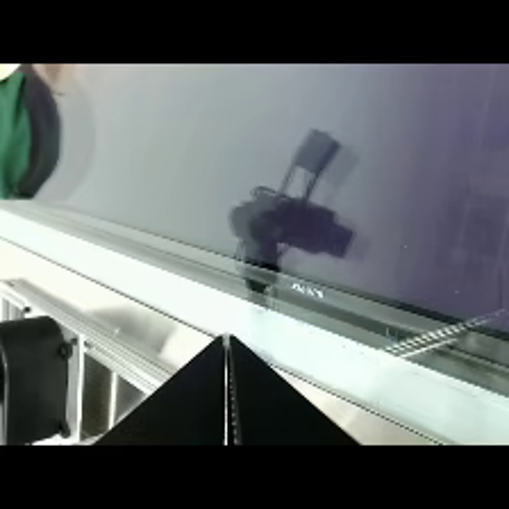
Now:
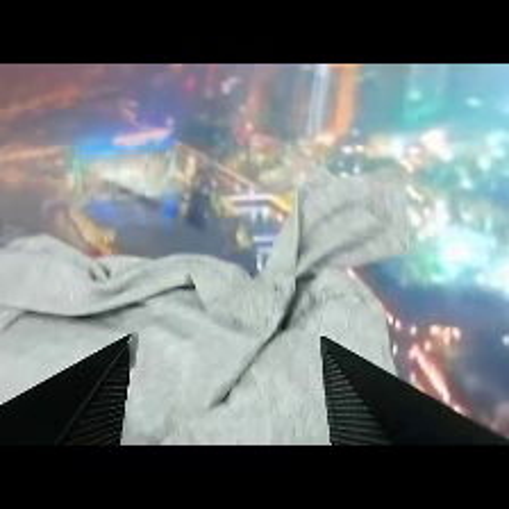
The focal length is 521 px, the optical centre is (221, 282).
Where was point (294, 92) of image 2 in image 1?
out of view
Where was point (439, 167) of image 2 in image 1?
out of view
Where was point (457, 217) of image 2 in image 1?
out of view
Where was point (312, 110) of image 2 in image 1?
out of view
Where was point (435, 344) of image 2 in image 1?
out of view
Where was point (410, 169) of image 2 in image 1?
out of view
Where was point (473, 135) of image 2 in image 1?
out of view
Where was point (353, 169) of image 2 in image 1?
out of view
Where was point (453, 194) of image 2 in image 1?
out of view
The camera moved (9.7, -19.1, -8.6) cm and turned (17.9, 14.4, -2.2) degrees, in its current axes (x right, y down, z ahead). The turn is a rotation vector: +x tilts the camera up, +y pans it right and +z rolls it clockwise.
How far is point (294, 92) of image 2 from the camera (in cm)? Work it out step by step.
Match in image 1: out of view, so can't triangulate
Depth by eye ≈ 39.2 cm
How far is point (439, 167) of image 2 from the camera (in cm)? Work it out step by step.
Match in image 1: out of view, so can't triangulate
Depth by eye ≈ 32.3 cm
